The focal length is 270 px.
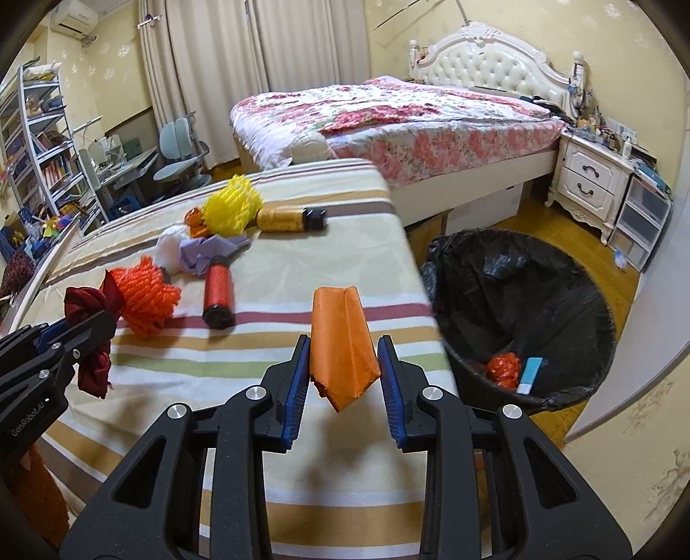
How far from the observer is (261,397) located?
75 mm

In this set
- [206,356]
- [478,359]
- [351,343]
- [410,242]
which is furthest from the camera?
[410,242]

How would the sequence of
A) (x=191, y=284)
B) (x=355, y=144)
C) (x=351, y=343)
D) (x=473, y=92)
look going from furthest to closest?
(x=473, y=92), (x=355, y=144), (x=191, y=284), (x=351, y=343)

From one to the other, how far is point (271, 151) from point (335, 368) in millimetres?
702

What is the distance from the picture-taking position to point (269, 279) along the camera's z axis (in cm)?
21.8

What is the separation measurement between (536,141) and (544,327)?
50.90 inches

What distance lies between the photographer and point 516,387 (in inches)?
11.31

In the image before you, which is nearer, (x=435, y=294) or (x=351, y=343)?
(x=351, y=343)

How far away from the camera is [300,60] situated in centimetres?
216.9

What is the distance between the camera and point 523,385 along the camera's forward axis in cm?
28.0

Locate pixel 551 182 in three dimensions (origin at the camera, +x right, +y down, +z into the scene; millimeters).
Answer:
(1466, -686, 1385)

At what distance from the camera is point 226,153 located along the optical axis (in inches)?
98.56

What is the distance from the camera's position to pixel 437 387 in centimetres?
7.9

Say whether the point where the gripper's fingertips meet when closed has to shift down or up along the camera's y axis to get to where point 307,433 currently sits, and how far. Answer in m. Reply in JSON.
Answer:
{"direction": "down", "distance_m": 0.049}

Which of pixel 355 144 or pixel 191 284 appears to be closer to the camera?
pixel 191 284

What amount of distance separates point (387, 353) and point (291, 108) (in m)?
1.338

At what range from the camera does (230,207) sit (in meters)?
0.236

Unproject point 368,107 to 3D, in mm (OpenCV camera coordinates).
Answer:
(78, -602, 795)

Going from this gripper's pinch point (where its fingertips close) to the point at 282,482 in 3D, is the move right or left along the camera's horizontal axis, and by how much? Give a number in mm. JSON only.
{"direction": "left", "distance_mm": 34}

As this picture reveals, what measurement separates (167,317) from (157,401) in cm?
8.0

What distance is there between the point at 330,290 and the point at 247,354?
0.081 metres

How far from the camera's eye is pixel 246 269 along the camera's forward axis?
230 mm

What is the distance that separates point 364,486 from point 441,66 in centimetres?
301.4

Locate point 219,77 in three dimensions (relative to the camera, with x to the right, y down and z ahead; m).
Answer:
(-1.297, -2.053, 1.911)

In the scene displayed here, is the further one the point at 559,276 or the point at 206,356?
the point at 559,276

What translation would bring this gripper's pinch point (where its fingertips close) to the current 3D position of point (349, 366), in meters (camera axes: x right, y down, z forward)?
(0.000, 0.000, -0.024)

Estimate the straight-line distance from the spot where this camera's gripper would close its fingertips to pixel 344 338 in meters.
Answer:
0.018
